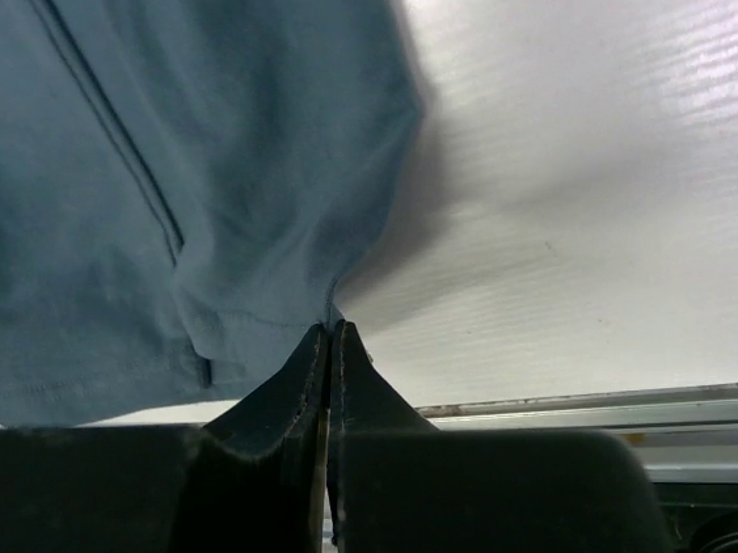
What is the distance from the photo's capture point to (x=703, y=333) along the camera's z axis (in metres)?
0.169

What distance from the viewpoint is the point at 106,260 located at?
0.249 meters

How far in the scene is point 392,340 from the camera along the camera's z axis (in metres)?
0.216

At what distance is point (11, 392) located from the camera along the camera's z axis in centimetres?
28.0

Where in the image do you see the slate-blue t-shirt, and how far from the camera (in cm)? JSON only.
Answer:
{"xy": [180, 119], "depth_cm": 18.5}

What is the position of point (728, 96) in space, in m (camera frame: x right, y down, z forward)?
(0.091, -0.046, 0.132)

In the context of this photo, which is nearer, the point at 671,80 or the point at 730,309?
the point at 671,80

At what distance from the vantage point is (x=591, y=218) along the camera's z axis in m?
0.160

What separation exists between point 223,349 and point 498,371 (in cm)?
12.3

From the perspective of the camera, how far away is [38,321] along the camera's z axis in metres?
0.274

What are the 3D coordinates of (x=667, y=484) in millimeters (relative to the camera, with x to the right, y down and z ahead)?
(122, 85, 215)

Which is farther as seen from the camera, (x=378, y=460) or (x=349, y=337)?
(x=349, y=337)

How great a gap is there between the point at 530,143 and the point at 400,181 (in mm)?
43

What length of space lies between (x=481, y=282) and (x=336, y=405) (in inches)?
4.31

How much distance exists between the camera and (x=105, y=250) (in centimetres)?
24.6

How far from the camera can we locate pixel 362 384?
0.097 metres

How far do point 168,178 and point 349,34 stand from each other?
9.9 cm

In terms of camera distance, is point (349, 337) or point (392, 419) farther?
point (349, 337)
